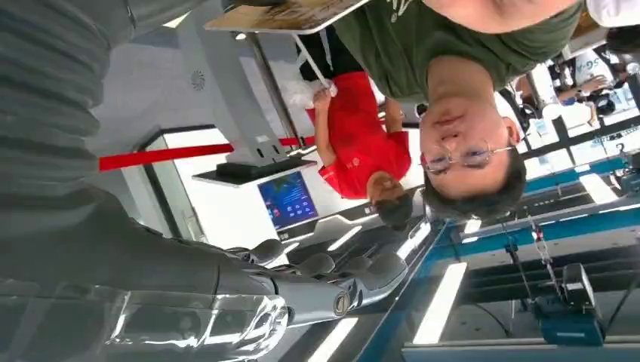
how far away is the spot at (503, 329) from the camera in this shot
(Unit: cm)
278 centimeters.
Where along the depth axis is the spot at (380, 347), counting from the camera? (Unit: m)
2.67 meters.
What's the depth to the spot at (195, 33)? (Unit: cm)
138 centimeters.
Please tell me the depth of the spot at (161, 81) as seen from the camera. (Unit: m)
2.35 meters.
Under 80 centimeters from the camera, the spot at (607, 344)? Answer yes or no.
No.
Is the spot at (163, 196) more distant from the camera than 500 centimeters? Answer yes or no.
No.
